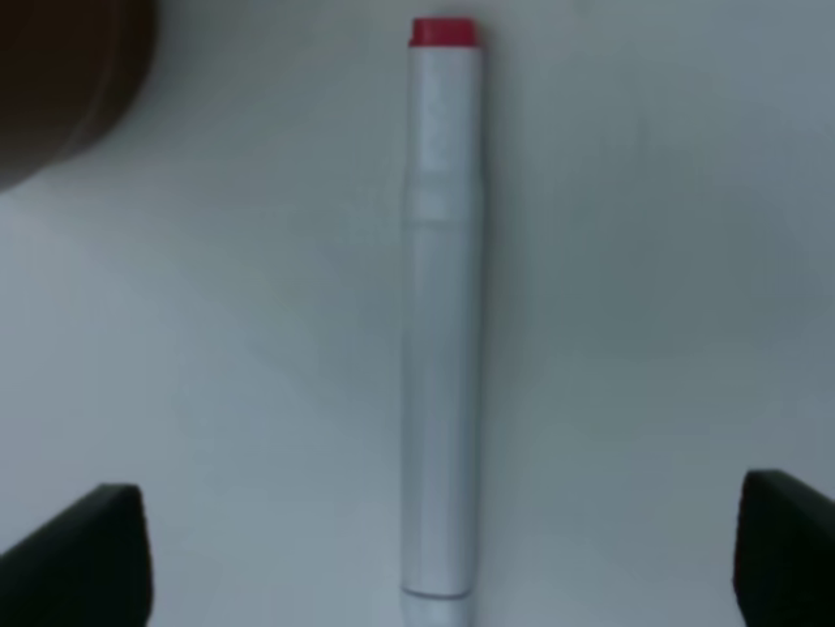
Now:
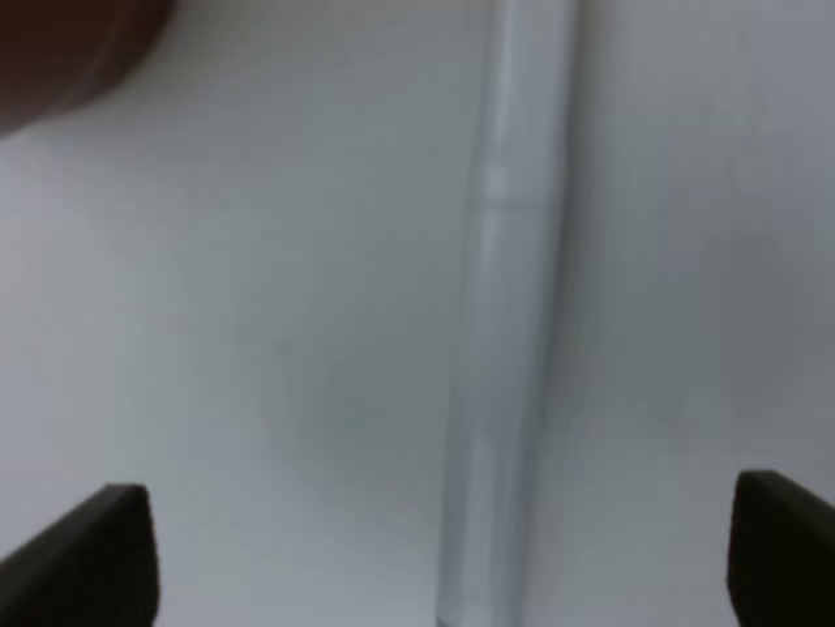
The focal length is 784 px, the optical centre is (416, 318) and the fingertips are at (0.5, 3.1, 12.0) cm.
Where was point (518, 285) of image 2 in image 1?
[446, 293]
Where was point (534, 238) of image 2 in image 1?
[457, 253]
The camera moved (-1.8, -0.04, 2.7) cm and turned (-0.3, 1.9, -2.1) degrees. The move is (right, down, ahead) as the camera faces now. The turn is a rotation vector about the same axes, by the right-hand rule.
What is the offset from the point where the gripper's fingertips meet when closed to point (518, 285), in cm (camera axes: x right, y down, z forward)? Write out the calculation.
In image 1: (446, 293)
Lens distortion: small
Without the rotation = (446, 293) rotated by (0.3, -1.9, 2.1) degrees = (421, 290)
Disparity in x = 421 - 518 = -97 px
Pixels from centre = 421 - 416 = 5 px
Depth = (focal length * move right - pixels from centre * move ahead) / disparity = (784 * (-1.8) - 5 * 2.7) / (-97) = (-1411.2 - 13.5) / (-97) = -1424.7 / (-97) = 14.7 cm
Right of the camera = (x - centre x) * depth / focal length = (518 - 416) * 14.7 / 784 = 1.9 cm
Down from the camera = (y - centre y) * depth / focal length = (285 - 318) * 14.7 / 784 = -0.6 cm
Offset = (right, down, depth) - fingertips = (1.9, -0.6, 14.7) - (0.5, 3.1, 12.0) = (1.4, -3.7, 2.7) cm
If I closed now, would that point be between the fingertips? no
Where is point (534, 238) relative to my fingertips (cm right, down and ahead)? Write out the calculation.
In image 1: (457, 253)
Lens distortion: small
Without the rotation = (457, 253) rotated by (0.3, -1.9, 2.1) degrees = (433, 250)
Disparity in x = 433 - 534 = -101 px
Pixels from centre = 433 - 416 = 17 px
Depth = (focal length * move right - pixels from centre * move ahead) / disparity = (784 * (-1.8) - 17 * 2.7) / (-101) = (-1411.2 - 45.9) / (-101) = -1457.1 / (-101) = 14.4 cm
Right of the camera = (x - centre x) * depth / focal length = (534 - 416) * 14.4 / 784 = 2.2 cm
Down from the camera = (y - centre y) * depth / focal length = (238 - 318) * 14.4 / 784 = -1.5 cm
Offset = (right, down, depth) - fingertips = (2.2, -1.5, 14.4) - (0.5, 3.1, 12.0) = (1.7, -4.6, 2.4) cm
If I closed now, would that point be between the fingertips? no
